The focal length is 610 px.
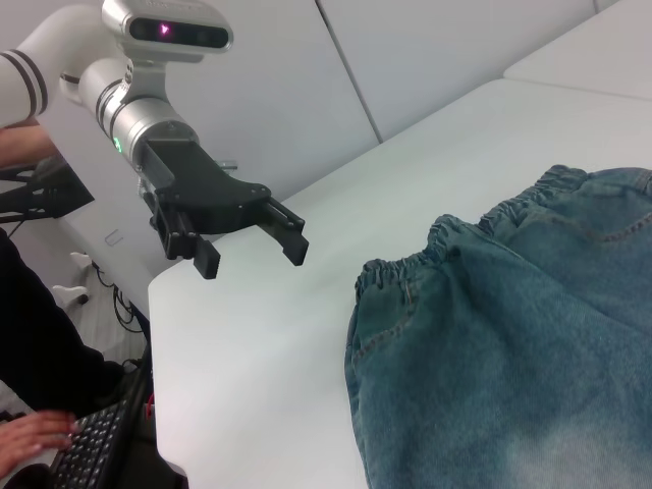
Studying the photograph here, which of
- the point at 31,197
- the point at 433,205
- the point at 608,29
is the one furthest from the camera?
the point at 31,197

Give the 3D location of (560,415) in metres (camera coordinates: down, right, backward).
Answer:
(0.100, 0.135, -0.370)

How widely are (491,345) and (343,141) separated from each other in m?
0.509

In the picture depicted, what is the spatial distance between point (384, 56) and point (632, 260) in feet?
1.652

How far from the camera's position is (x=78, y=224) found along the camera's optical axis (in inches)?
63.55

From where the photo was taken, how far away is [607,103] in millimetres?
681

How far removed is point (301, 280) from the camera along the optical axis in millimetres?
665

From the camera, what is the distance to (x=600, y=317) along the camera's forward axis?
1.348ft

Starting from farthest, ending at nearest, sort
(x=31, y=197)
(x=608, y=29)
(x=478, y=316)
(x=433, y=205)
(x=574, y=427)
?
(x=31, y=197)
(x=608, y=29)
(x=433, y=205)
(x=478, y=316)
(x=574, y=427)

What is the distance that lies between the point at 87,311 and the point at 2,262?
1.589m

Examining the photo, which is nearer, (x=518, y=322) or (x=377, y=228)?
(x=518, y=322)

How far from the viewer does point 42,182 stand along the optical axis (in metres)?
1.600

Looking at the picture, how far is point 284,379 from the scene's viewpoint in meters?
0.529

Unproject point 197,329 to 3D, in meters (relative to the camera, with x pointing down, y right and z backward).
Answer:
(0.092, -0.150, -0.681)

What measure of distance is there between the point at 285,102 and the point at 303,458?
0.518m

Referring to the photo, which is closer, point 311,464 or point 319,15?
point 311,464

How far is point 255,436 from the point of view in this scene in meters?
0.485

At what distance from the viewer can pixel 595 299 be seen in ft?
1.404

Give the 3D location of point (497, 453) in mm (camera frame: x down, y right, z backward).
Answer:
(123, 98, -368)

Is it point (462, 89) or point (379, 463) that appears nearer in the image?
point (379, 463)

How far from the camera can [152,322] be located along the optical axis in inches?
29.73

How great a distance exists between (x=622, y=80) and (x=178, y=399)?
1.946 feet

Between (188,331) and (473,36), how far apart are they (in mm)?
569
